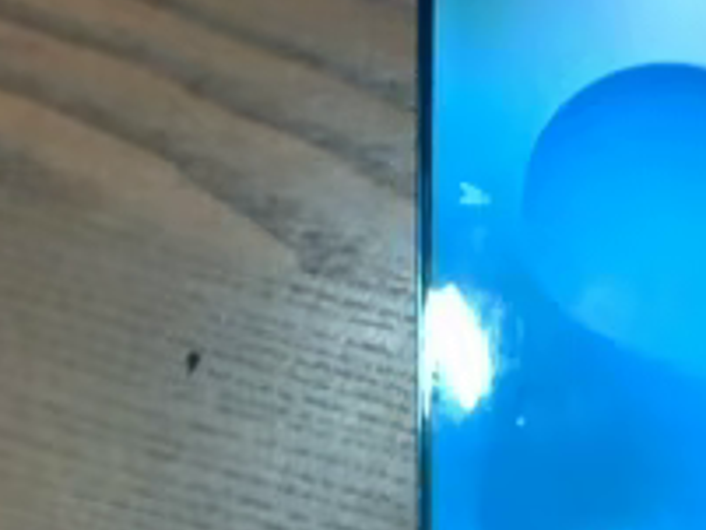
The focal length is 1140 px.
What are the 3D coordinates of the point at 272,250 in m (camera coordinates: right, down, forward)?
(-0.012, -0.002, 0.193)

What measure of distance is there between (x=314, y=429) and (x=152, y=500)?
3.4 cm

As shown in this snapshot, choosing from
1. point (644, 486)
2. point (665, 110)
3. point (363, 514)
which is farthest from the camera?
point (363, 514)

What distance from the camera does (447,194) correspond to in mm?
173

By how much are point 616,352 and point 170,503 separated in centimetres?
8.8

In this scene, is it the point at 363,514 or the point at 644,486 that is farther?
the point at 363,514

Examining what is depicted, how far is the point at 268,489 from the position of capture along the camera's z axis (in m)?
0.210

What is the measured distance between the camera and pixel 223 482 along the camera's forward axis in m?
0.212

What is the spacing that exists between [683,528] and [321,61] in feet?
0.311

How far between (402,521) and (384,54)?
83mm

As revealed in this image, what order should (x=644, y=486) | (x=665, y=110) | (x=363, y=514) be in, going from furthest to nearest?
(x=363, y=514), (x=644, y=486), (x=665, y=110)

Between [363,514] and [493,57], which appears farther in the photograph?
[363,514]

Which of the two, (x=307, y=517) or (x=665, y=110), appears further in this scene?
(x=307, y=517)

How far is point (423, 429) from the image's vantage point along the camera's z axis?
0.620 ft

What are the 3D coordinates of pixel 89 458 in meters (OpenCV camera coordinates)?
(-0.045, 0.035, 0.216)

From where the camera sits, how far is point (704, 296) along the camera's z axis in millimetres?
168

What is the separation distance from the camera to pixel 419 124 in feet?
0.564

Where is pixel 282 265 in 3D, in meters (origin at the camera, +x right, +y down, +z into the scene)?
(-0.010, 0.000, 0.194)

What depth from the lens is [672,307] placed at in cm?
17.0

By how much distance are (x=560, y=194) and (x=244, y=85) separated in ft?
0.169

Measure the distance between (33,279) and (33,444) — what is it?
3.2 cm

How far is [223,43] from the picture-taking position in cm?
18.3

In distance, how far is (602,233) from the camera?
16.9 centimetres
